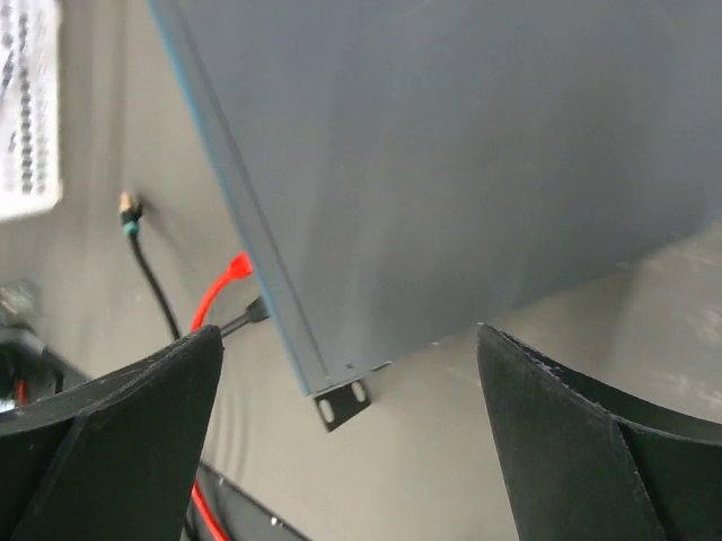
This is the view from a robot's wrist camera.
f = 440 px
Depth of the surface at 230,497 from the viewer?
Looks like 32.2 centimetres.
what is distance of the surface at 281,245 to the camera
Maybe 22.3 centimetres.
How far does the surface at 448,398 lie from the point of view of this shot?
It's roughly 22.7 centimetres from the lens.
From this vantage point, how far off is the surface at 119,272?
It's about 37.6 centimetres away.
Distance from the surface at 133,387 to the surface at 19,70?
Approximately 40.5 centimetres.
